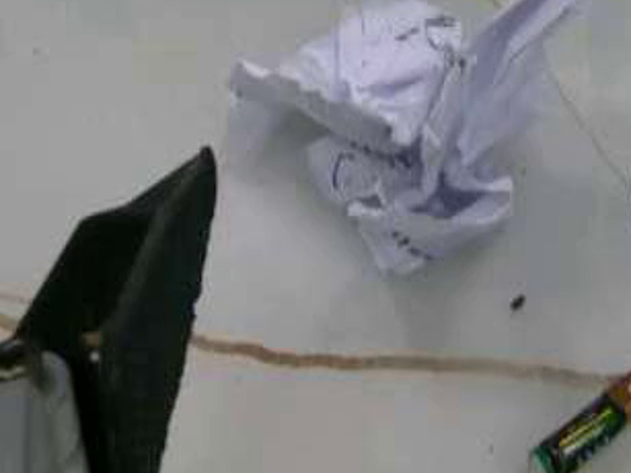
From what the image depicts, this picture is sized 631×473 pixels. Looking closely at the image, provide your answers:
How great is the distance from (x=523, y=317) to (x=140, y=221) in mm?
164

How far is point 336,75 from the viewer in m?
0.282

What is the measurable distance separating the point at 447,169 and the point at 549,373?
0.064 m

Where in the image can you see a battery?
(595,432)

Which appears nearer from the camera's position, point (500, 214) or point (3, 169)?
point (500, 214)

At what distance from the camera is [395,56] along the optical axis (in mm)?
283

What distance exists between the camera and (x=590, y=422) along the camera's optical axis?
0.667ft

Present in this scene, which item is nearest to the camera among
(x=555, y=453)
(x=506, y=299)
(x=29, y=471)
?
(x=29, y=471)

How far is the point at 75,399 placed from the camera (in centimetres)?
9.2

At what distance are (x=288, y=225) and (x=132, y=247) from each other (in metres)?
0.176

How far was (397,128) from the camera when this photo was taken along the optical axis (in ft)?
0.813

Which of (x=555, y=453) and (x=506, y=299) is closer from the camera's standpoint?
(x=555, y=453)

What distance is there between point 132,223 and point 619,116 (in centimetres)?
25.3

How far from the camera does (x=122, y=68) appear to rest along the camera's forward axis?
38.2 centimetres

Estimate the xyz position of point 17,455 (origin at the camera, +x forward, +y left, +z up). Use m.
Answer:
(0.078, 0.034, -0.018)

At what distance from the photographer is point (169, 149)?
328 mm

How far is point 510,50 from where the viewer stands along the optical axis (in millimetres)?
232

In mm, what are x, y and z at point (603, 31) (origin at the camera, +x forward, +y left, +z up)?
(340, -151, 81)
